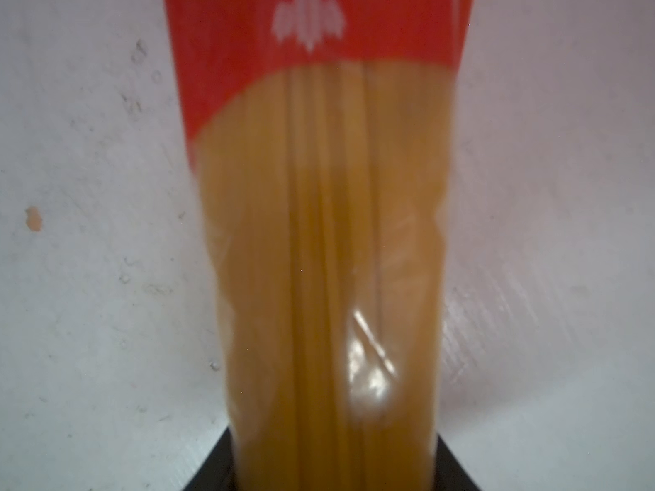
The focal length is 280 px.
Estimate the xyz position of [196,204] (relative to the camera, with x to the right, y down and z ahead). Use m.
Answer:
(-0.042, -0.012, 0.089)

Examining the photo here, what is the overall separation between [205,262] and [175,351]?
3.3 cm

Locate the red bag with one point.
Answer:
(320, 213)

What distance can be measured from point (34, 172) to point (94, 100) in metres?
0.03

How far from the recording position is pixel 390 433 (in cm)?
7.1

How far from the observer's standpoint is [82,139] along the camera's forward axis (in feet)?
0.29

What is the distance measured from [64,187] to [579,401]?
18.3 centimetres

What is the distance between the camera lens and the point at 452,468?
0.200ft

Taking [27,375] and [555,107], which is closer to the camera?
[555,107]

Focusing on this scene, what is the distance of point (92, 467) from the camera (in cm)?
10.7

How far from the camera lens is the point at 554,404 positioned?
9.4cm

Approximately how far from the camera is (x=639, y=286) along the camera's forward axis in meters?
0.09

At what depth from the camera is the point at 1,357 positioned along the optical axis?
0.10 meters

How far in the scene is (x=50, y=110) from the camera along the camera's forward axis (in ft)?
0.28

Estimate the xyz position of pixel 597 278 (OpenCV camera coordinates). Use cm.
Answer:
(8.3, 1.0, 8.7)

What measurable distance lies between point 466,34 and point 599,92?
0.04 metres

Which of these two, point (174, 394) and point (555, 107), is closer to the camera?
point (555, 107)
